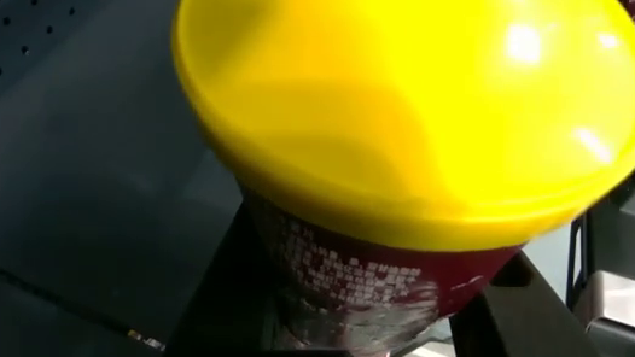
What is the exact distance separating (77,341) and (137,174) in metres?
0.105

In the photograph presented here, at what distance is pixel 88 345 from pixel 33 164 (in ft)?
0.410

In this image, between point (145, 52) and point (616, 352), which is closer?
point (145, 52)

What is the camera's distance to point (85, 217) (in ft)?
0.821

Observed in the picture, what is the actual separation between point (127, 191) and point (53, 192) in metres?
0.043

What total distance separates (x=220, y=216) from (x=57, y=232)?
0.095 metres

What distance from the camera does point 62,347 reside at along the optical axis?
21.5cm

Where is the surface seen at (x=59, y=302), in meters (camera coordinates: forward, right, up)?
(0.225, -0.142, -0.069)

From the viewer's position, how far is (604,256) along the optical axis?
0.400 meters

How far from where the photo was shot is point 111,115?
0.960 ft

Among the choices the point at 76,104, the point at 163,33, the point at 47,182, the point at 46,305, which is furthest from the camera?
the point at 163,33

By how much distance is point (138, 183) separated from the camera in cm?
26.6

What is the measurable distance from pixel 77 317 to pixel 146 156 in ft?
0.353

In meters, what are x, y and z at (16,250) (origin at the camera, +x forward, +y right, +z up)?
(0.236, -0.173, -0.041)

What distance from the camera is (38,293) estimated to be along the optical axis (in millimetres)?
226

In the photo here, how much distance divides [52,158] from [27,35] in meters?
0.103

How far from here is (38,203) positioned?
251 mm

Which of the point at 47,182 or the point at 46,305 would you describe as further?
the point at 47,182

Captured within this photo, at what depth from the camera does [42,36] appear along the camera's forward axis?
311 millimetres

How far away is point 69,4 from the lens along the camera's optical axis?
0.325 metres

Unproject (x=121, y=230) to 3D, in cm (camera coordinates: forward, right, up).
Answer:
(24.9, -12.0, -3.3)

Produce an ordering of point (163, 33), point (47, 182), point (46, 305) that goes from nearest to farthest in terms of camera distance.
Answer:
point (46, 305) → point (47, 182) → point (163, 33)

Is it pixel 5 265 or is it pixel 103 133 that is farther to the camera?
pixel 103 133
